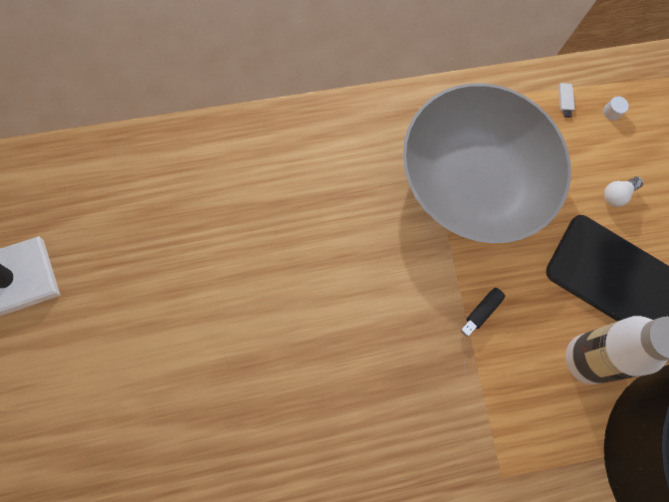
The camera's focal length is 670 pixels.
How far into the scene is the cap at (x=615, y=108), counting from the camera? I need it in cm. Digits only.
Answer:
64.3
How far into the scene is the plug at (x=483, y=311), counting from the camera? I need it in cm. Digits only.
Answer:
57.8
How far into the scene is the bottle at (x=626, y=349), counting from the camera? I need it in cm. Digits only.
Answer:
49.1
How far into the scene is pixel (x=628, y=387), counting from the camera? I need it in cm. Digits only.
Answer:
57.7
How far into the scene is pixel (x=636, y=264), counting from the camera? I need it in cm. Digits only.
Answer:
60.8
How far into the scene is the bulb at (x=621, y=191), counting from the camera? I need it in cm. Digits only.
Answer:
61.0
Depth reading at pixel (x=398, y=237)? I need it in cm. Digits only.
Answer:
60.4
